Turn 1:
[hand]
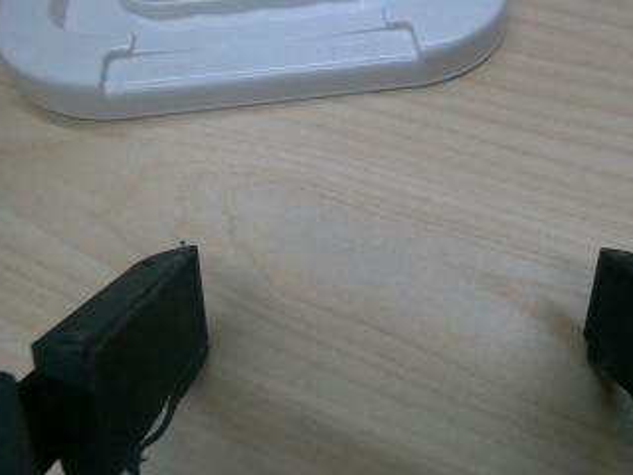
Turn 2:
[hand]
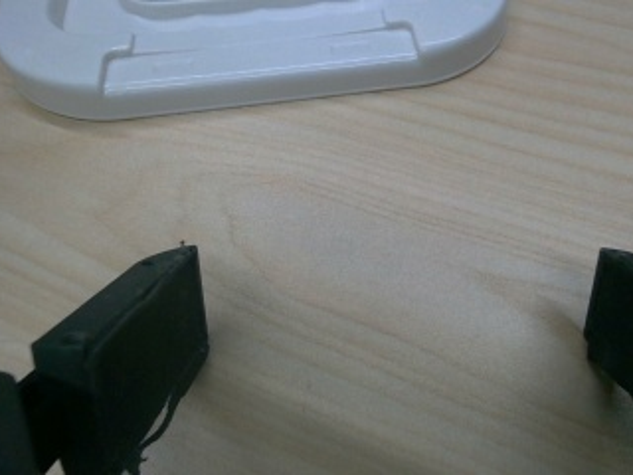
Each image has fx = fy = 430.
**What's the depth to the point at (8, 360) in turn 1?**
10 cm

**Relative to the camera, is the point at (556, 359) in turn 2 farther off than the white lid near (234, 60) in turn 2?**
no

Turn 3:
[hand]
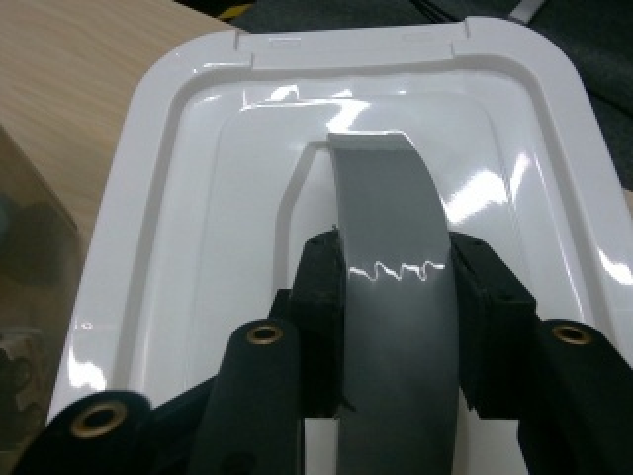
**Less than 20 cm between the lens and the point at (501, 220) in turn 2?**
yes

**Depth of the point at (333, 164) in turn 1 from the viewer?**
12 cm

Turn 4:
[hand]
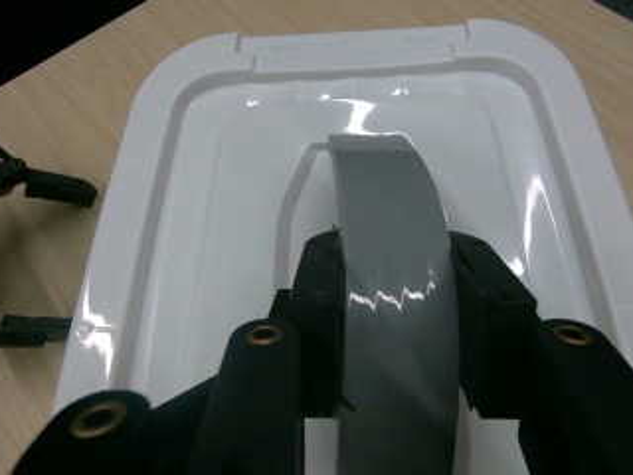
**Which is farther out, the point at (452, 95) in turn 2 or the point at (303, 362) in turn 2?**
the point at (452, 95) in turn 2

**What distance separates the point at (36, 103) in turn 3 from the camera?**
40 cm

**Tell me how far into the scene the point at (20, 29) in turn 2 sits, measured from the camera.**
14 cm

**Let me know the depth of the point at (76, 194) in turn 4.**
31 cm

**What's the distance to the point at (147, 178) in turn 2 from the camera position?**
13 cm

